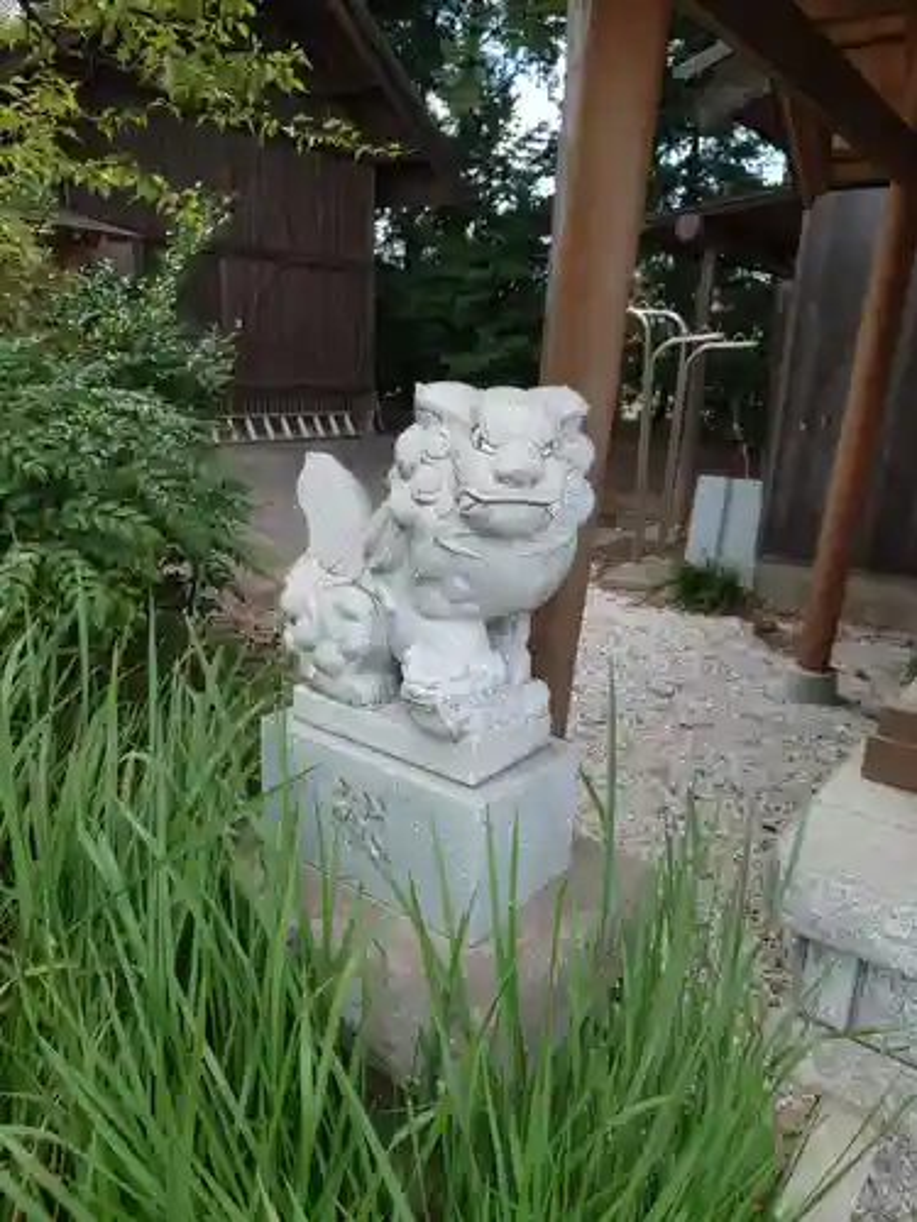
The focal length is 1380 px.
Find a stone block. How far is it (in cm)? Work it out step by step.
Pixel: (539, 954)
Endpoints: (358, 981), (632, 907)
Span in pixels = √((632 - 358)² + (981 - 907)²) = 284 px
True span ≈ 44.3 cm
Depth = focal length · true span / span in pixels = 1380 · 44.3 / 284 = 215.3 cm
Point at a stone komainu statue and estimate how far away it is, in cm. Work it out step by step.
Pixel: (443, 556)
Endpoints: (353, 702), (546, 387)
Span in pixels = √((546 - 353)² + (702 - 387)²) = 369 px
True span ≈ 58.1 cm
Depth = focal length · true span / span in pixels = 1380 · 58.1 / 369 = 217.3 cm
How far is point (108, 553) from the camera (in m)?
2.596
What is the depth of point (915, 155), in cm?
309.0
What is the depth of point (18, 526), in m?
2.636
